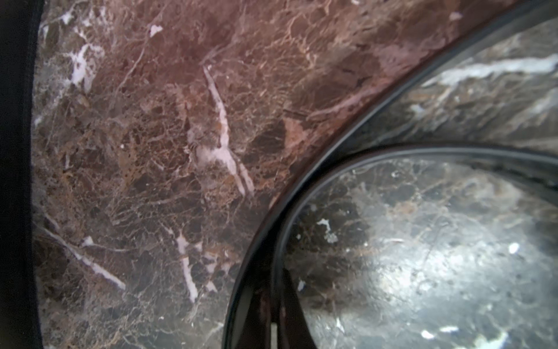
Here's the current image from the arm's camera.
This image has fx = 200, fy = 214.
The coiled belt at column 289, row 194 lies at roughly 9.5 centimeters from the camera.
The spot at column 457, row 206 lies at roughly 8.2 centimeters from the camera.
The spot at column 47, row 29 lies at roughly 13.6 centimeters from the camera.
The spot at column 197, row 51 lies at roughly 10.8 centimeters from the camera.
